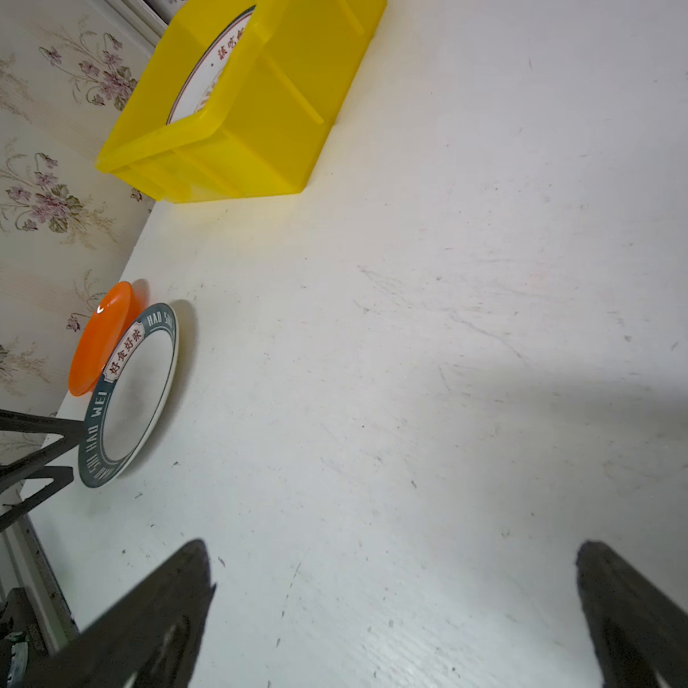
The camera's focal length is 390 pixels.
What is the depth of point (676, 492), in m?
0.132
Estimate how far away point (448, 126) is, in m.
0.266
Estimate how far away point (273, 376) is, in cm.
28.5
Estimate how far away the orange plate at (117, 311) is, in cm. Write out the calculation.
Real size ≈ 14.9 cm
Edges: (69, 389), (132, 288)
Size in pixels = √((132 - 69)² + (389 - 288)²) = 119 px
Depth = focal length · real size / size in pixels = 390 · 14.9 / 119 = 48.8 cm
